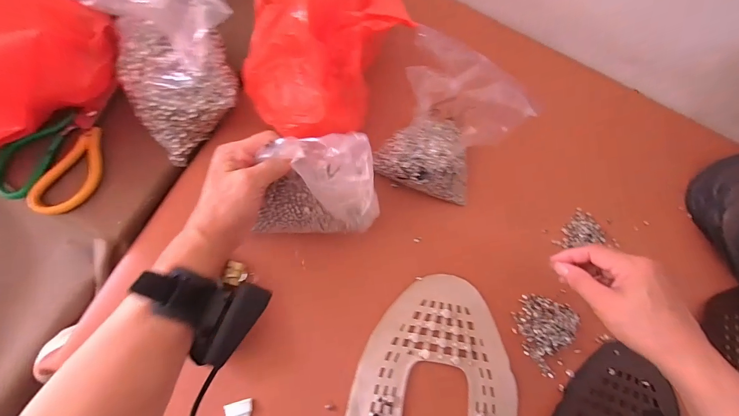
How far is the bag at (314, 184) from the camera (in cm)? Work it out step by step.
Opposite edges: (259, 213), (379, 213)
Actual size ~ 11.9 cm
Apparent size = 379 - 259 = 120 px
Focal length ~ 340 px
Distance = focal length * actual size / apparent size = 340 * 11.9 / 120 = 33.7 cm
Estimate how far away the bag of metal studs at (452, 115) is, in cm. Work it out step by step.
Opposite edges: (389, 39), (535, 115)
Actual size ~ 20.1 cm
Apparent size = sqrt((535 - 389)**2 + (115 - 39)**2) = 165 px
Distance = focal length * actual size / apparent size = 340 * 20.1 / 165 = 41.4 cm
